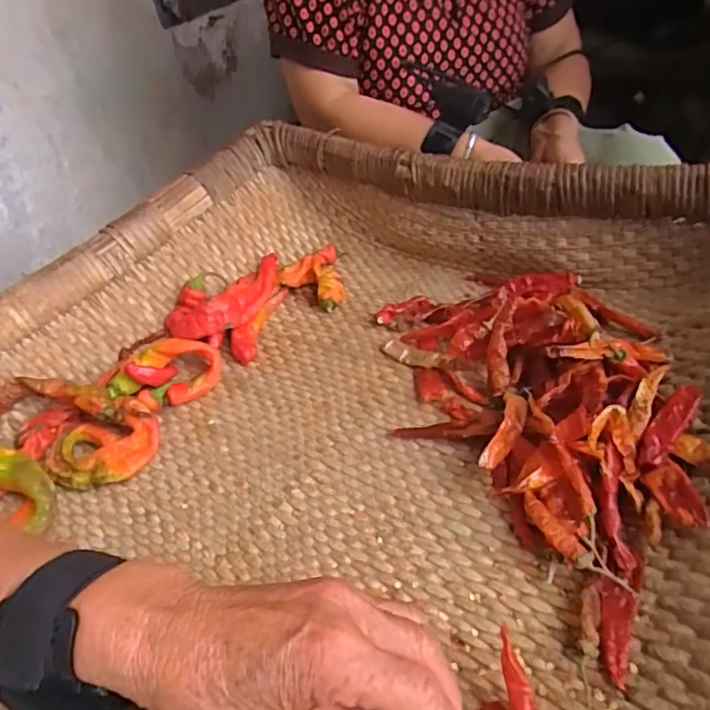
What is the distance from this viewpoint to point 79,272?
49.7 centimetres

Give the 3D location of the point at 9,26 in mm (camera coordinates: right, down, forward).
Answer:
(-543, -516, 878)

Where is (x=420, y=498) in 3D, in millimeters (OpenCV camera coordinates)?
(43, 94, 365)

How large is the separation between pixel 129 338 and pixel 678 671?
46.5cm

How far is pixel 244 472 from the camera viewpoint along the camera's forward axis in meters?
0.41

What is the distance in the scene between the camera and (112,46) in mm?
1096

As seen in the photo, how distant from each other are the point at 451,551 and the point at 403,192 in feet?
1.15

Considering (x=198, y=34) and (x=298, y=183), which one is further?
(x=198, y=34)

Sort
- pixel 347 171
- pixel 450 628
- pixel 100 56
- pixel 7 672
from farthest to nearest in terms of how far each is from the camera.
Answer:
pixel 100 56 > pixel 347 171 > pixel 450 628 > pixel 7 672

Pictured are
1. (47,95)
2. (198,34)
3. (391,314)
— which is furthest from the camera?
(198,34)

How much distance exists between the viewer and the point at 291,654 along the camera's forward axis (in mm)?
207

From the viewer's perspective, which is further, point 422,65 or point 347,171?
point 422,65

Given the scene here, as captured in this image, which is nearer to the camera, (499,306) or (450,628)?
(450,628)

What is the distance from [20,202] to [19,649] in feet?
2.84

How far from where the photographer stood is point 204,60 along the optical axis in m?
1.38

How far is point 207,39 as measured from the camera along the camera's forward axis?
137.2 centimetres

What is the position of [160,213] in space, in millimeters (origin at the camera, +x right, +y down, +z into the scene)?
(-189, -137, 544)

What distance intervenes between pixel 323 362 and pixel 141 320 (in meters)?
0.18

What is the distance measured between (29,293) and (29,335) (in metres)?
0.04

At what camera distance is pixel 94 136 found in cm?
104.5

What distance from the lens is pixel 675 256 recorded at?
0.47m

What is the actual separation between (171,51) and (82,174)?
44.6cm

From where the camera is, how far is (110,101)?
1089 mm
